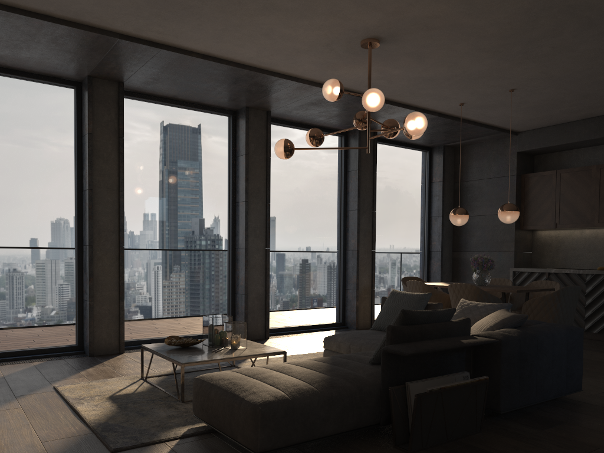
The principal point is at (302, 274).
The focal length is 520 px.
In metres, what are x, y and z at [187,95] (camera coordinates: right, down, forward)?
(-1.37, -2.13, 6.21)

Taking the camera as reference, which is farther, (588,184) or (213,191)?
(588,184)

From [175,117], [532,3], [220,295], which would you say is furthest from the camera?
[220,295]

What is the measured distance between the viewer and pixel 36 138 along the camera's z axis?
5.53 meters

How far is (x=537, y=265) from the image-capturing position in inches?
329

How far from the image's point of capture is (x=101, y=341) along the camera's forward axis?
5741mm

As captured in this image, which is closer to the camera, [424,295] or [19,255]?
[424,295]

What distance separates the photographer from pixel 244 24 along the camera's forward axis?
4.37 metres

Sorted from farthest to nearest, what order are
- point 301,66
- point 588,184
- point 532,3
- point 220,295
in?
point 588,184 > point 220,295 > point 301,66 > point 532,3

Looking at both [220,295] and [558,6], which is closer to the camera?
[558,6]

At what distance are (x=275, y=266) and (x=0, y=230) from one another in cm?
338

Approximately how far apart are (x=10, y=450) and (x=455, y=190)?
7869mm

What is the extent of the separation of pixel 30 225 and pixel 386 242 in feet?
17.2

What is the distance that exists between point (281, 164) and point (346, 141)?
124 centimetres

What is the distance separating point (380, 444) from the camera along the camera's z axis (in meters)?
3.11

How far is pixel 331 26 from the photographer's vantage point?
4392mm

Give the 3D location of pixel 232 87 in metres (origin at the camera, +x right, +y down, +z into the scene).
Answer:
(-0.78, -2.11, 5.89)

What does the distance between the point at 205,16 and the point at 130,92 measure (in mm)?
2179

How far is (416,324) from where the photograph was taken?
11.3ft

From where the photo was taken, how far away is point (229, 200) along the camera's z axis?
688 cm

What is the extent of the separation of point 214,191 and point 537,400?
4565 millimetres

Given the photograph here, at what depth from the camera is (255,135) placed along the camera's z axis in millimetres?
6762

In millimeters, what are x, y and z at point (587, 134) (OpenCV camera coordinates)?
(3958, -1944, 7230)
